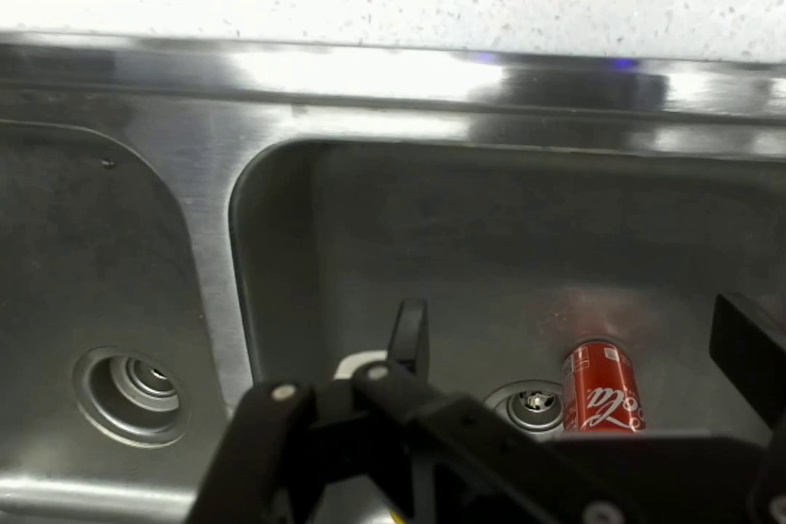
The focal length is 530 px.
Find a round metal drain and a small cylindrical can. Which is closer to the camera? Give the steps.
Round metal drain: at (131, 402), depth: about 52.4 cm
Small cylindrical can: at (602, 408), depth: about 35.7 cm
Compare the depths: 35.7 < 52.4
Closer: small cylindrical can
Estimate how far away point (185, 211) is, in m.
0.266
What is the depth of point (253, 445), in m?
0.092
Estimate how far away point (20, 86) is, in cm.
24.3
